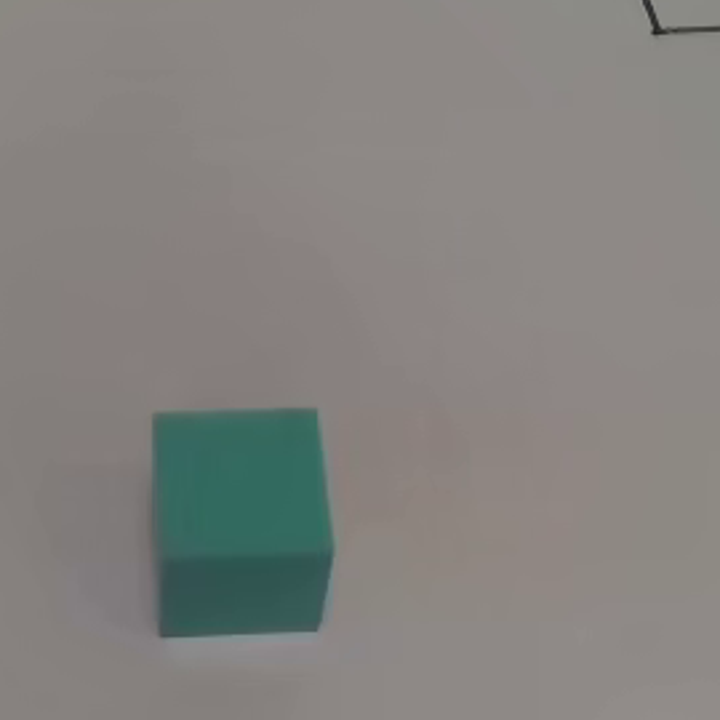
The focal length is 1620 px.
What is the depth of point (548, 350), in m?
0.41
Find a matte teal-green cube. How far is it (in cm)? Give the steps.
Pixel: (241, 516)
Edge pixels: (239, 412), (246, 634)
Apparent size = sqrt((246 - 239)**2 + (634 - 412)**2) = 222 px
Actual size ~ 4.9 cm
Depth = focal length * actual size / apparent size = 1620 * 4.9 / 222 = 35.8 cm
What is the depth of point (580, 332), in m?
0.41
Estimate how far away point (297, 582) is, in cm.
33.7
